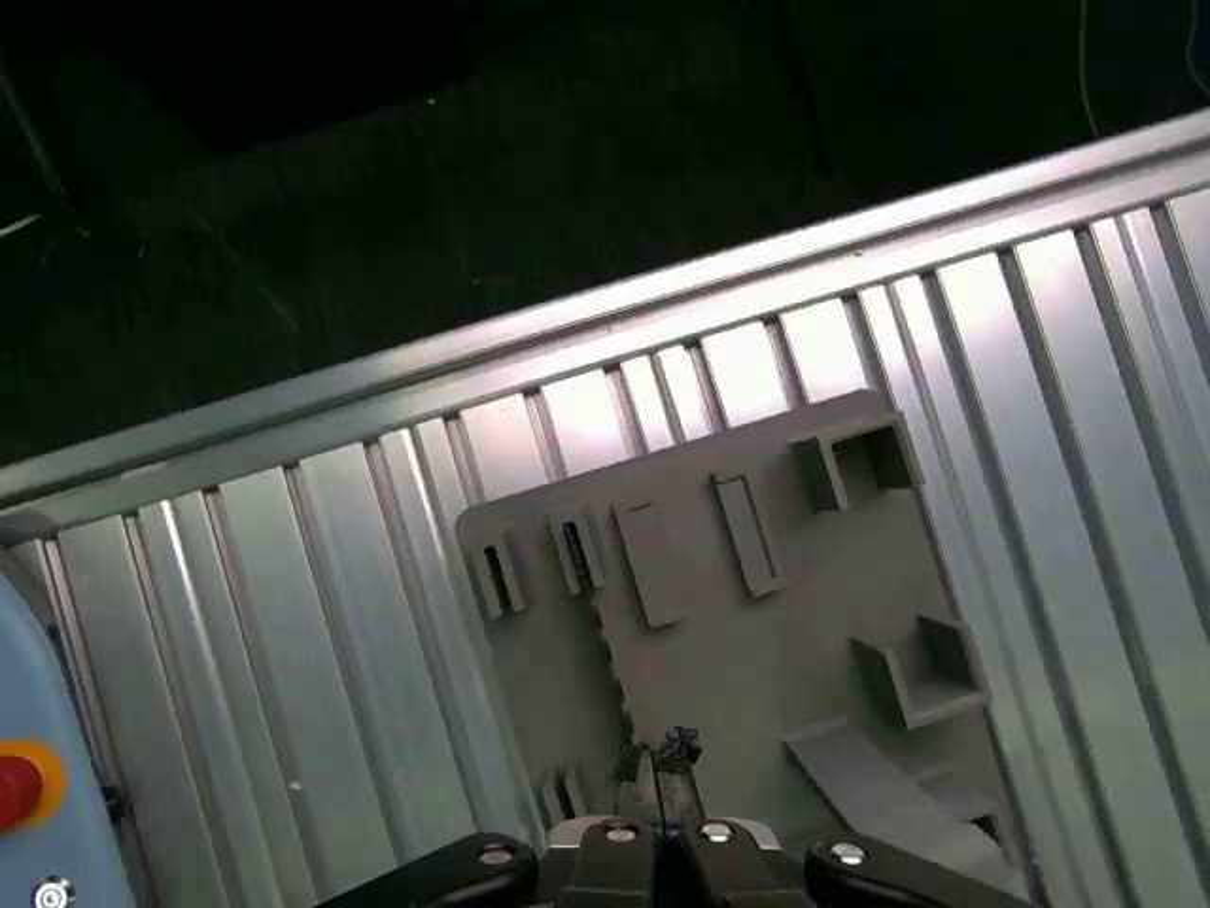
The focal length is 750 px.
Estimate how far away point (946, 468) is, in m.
0.357
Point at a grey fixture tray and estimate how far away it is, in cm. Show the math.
Pixel: (738, 585)
Edges: (528, 763), (964, 631)
Span in the image = √((964 − 528)² + (763 − 631)²) = 456 px
Real span ≈ 20.0 cm
Depth = focal length × real span / span in the image = 750 × 20.0 / 456 = 32.9 cm
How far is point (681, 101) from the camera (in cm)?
120.1
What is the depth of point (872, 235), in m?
0.359
